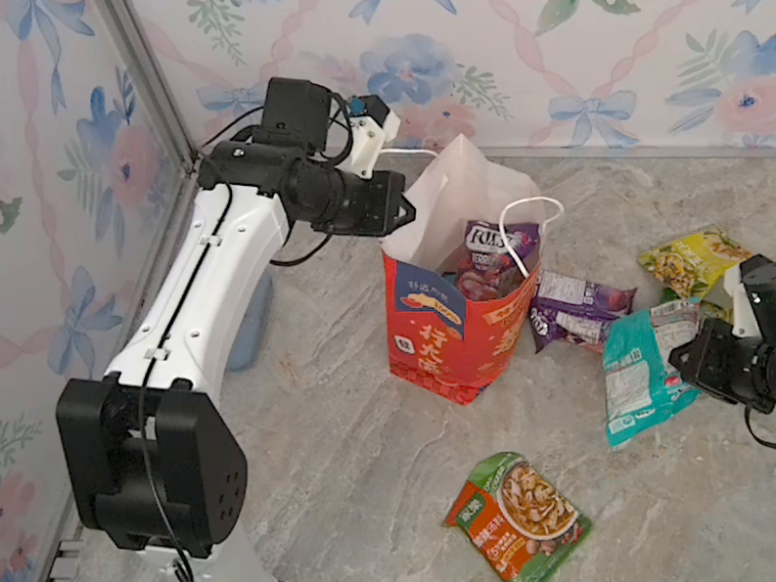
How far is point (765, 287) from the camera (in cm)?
60.6
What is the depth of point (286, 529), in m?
0.849
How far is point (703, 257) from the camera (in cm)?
105.3
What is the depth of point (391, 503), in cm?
86.7
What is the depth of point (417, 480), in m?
0.885
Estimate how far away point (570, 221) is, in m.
1.143
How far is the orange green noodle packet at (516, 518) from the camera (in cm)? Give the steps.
Opposite edges: (481, 553), (552, 483)
Real size ≈ 11.6 cm
Apparent size = √((552 − 481)² + (553 − 483)²) = 100 px
Focal length ≈ 730 px
Depth = focal length × real size ÷ apparent size = 730 × 11.6 ÷ 100 = 84.7 cm
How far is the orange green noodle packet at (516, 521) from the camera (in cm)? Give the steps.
Opposite edges: (469, 475), (562, 567)
Real size ≈ 14.6 cm
Apparent size = √((562 − 469)² + (567 − 475)²) = 131 px
Depth = focal length × real size ÷ apparent size = 730 × 14.6 ÷ 131 = 81.4 cm
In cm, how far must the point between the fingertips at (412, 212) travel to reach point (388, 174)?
11.2
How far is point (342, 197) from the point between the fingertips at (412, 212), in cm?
14.1
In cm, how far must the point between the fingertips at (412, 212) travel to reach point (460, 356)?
18.3
